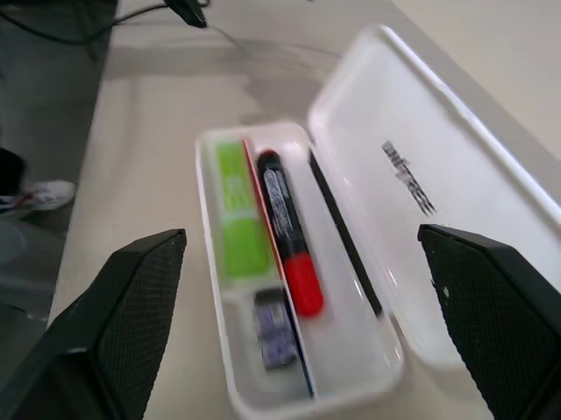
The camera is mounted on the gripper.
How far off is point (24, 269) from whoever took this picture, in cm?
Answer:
37.3
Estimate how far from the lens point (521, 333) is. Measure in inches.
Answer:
2.4
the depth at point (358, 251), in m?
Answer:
0.218
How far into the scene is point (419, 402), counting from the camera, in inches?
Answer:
6.9
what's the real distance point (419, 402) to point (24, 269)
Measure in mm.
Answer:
402
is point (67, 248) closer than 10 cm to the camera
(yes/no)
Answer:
no
